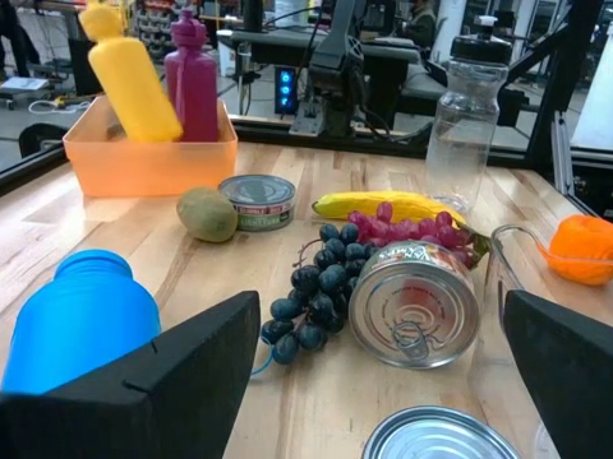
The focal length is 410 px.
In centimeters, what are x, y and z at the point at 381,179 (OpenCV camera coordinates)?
(11.3, -7.5, 61.2)

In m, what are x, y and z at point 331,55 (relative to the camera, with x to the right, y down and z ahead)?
(0.040, -0.272, 0.646)

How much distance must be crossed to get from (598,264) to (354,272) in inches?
9.41

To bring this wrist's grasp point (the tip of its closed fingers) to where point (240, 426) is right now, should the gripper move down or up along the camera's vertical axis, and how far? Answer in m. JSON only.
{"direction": "down", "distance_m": 0.093}

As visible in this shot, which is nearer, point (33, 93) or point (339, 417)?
point (339, 417)

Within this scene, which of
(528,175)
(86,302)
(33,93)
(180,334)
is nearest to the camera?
(180,334)

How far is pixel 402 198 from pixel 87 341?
347 millimetres

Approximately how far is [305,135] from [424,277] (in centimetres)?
51.2

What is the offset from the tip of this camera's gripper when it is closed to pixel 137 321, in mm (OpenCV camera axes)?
(-111, 30, 123)

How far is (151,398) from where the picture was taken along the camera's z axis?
0.060 metres

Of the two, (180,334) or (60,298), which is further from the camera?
(60,298)

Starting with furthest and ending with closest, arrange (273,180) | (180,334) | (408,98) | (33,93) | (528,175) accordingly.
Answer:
(33,93), (408,98), (528,175), (273,180), (180,334)

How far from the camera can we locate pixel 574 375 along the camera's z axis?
0.245 feet

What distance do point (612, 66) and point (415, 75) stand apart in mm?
2253

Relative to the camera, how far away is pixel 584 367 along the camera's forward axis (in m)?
0.072

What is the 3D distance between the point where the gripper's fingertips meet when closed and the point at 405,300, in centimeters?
16.3

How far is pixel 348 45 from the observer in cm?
64.5

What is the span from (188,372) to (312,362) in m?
0.225

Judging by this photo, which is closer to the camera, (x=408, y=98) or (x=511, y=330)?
(x=511, y=330)

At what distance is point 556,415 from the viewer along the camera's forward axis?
0.080m

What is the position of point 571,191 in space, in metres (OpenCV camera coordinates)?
(0.419, -0.060, 0.613)

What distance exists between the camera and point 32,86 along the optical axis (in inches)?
152.70

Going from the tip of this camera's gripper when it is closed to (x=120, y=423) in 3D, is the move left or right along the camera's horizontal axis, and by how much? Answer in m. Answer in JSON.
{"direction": "left", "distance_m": 0.044}

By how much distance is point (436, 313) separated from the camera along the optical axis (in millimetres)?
261

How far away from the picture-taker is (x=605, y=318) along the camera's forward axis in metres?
0.342

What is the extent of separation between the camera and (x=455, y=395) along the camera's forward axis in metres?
0.263

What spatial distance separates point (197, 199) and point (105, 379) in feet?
1.172
